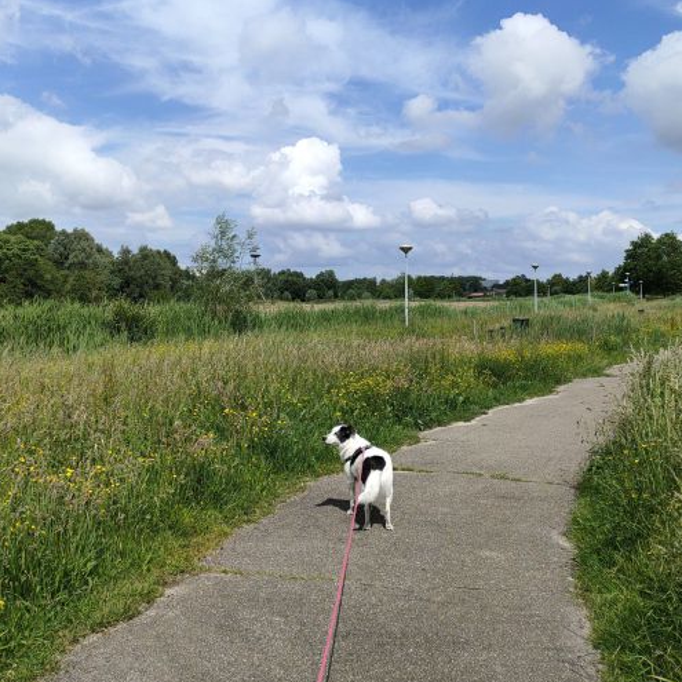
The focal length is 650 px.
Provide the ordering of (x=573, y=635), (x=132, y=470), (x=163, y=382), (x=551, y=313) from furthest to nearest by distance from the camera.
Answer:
1. (x=551, y=313)
2. (x=163, y=382)
3. (x=132, y=470)
4. (x=573, y=635)

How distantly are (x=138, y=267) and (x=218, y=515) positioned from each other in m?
76.7

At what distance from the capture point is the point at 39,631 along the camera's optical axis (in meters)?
3.53

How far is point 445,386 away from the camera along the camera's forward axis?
37.8ft

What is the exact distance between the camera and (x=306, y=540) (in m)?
5.19

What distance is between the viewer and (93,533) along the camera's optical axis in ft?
14.2

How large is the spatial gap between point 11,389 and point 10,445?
169 cm

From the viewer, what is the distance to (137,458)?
5.46 meters

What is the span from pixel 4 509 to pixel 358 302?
25.0m

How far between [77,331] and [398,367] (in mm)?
8265

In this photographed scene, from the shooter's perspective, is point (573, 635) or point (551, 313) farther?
point (551, 313)

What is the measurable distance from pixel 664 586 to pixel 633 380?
4.24m

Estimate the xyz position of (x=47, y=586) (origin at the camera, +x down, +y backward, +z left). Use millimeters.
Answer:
(1466, -3865, 1753)

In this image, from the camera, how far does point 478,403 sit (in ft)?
38.1

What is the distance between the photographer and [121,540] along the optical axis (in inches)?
179

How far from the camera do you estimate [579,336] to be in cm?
2219

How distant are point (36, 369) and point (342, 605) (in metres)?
5.77

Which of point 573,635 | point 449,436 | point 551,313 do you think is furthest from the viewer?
point 551,313

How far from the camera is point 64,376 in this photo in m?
7.79

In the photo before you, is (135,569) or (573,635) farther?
(135,569)

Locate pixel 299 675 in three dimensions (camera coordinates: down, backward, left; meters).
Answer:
(1.71, -3.29, 0.21)

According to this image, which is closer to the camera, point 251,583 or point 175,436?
point 251,583

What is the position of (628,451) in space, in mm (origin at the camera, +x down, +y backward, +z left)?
(995, -5795, -2595)
